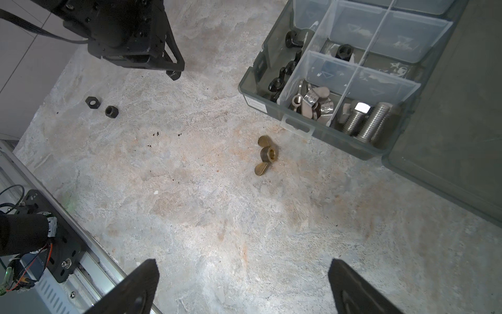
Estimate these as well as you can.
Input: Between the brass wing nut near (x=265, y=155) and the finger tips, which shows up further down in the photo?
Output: the finger tips
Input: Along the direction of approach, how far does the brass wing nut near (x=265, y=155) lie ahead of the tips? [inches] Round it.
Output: 7
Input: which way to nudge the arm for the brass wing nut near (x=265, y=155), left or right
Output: right
